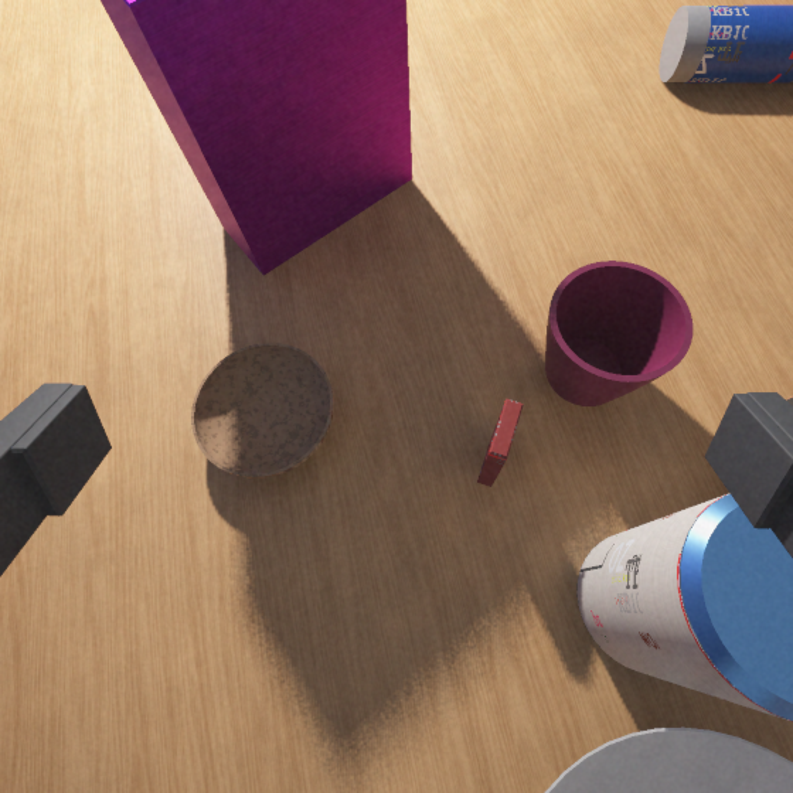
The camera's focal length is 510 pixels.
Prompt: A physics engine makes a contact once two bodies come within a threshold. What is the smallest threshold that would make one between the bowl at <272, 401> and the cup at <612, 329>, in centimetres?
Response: 12 centimeters.

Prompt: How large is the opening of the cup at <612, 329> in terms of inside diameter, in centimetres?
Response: 6 centimeters.

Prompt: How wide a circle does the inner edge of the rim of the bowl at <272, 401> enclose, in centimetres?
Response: 8 centimeters.

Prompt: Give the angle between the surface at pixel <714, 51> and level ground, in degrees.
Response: 66 degrees.

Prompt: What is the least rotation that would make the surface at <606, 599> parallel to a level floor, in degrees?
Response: 90 degrees.

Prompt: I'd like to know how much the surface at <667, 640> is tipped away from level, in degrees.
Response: 90 degrees.

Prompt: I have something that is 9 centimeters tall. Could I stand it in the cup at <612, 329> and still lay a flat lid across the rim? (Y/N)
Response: N.

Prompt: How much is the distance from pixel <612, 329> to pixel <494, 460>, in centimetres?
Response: 12 centimeters.

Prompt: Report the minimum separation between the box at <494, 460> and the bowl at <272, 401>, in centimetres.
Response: 9 centimeters.

